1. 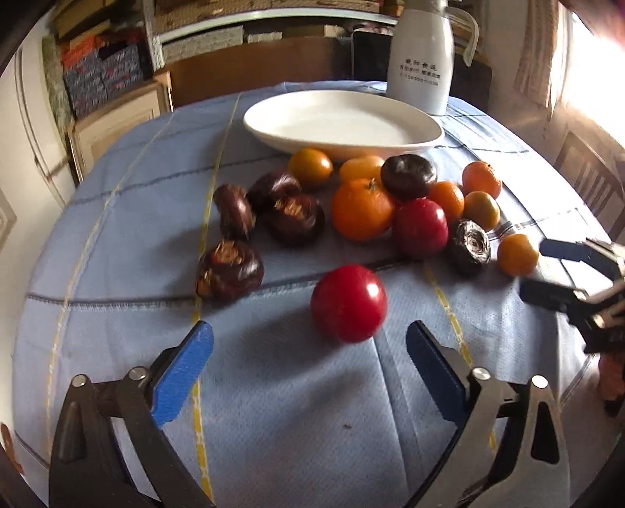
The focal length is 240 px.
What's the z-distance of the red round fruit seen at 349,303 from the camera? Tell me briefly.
Roughly 10.6 cm.
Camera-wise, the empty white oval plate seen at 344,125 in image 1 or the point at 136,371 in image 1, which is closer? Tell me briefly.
The point at 136,371 in image 1 is in front.
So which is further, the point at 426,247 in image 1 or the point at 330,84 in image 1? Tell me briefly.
The point at 330,84 in image 1.
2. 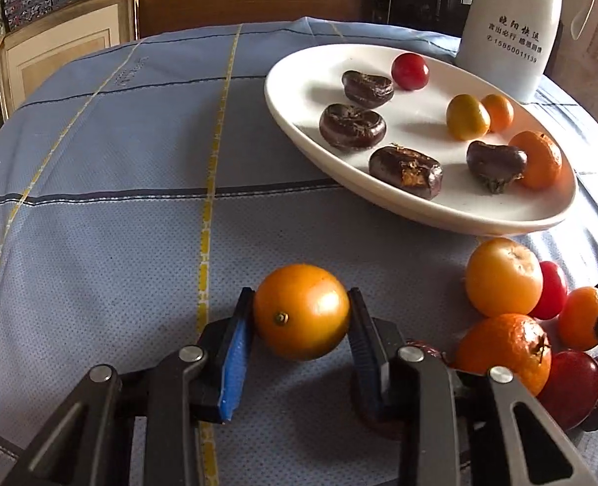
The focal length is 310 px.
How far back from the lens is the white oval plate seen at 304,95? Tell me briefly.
21.6 cm from the camera.
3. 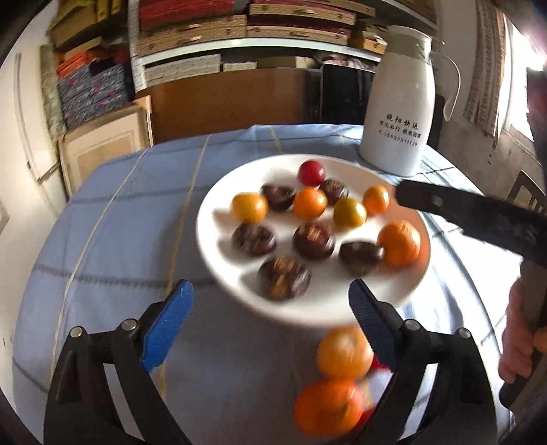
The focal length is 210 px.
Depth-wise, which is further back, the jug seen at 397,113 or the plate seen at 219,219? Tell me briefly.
The jug sits farther back.
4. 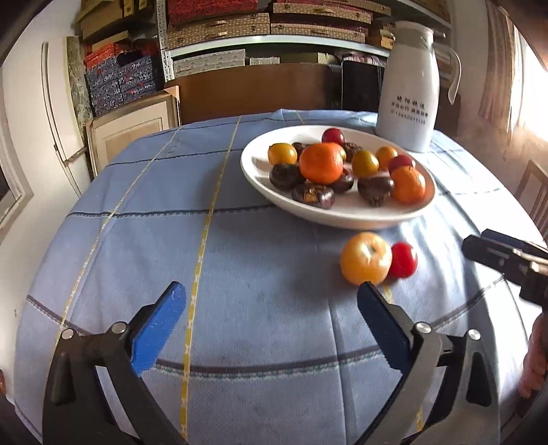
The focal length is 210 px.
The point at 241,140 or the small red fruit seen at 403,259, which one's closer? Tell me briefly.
The small red fruit seen at 403,259.
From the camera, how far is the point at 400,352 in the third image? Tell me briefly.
That's 5.6 cm.
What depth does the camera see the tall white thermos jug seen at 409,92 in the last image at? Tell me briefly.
It's 28.6 cm away.
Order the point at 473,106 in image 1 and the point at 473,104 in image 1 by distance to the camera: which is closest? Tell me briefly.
Looks like the point at 473,106 in image 1.
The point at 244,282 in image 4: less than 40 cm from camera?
yes
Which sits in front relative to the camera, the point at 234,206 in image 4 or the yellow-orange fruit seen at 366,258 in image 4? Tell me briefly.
It looks like the yellow-orange fruit seen at 366,258 in image 4 is nearer.
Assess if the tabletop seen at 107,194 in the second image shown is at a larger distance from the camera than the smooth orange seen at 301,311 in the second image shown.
yes
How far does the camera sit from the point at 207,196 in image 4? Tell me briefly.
Estimated at 25.3 cm.
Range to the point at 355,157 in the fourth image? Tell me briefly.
24.6 cm.
